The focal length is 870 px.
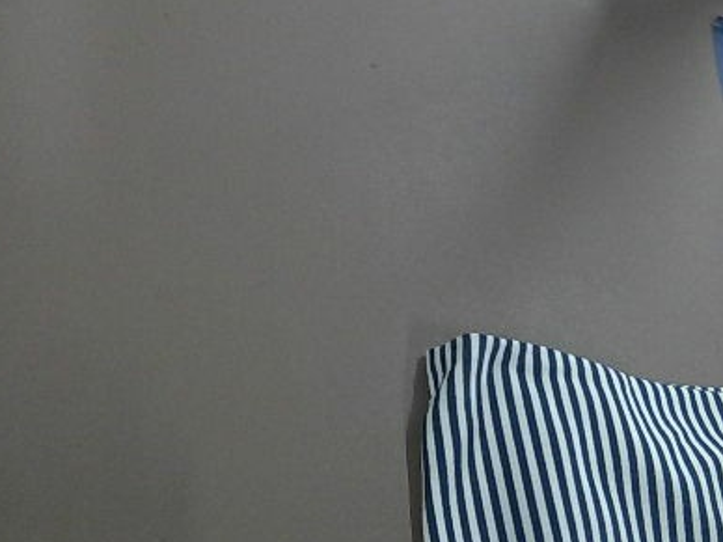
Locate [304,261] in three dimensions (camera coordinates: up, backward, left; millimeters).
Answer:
(3, -337, 22)

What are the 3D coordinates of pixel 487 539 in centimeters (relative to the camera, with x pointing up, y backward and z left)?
(-9.5, -30.0, -4.5)

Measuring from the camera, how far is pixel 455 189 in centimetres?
37.1

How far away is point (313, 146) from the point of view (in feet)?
1.19

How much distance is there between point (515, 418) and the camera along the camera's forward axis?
1.061 ft

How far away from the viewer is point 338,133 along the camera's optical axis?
37.0 cm

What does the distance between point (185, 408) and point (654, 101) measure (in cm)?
27.2

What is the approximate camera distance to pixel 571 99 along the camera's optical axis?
0.41 metres

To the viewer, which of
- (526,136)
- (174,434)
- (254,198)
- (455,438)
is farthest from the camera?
(526,136)

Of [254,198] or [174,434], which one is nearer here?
[174,434]

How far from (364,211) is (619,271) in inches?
4.47

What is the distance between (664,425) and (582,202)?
0.10 metres

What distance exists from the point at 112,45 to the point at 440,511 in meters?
0.23

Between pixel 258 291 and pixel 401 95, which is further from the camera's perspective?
pixel 401 95

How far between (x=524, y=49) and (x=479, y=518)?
8.97 inches

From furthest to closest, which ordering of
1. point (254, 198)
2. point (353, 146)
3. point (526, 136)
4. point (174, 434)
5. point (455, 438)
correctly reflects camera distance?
point (526, 136), point (353, 146), point (254, 198), point (455, 438), point (174, 434)

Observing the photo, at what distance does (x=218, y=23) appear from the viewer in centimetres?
38.2

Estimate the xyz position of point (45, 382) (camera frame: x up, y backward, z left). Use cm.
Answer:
(-3.8, -29.1, 10.6)

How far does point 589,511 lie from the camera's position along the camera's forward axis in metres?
0.31

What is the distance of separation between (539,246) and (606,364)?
0.06 m

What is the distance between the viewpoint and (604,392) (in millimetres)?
340

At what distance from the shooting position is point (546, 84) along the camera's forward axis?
413 millimetres

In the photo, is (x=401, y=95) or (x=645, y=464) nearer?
(x=645, y=464)
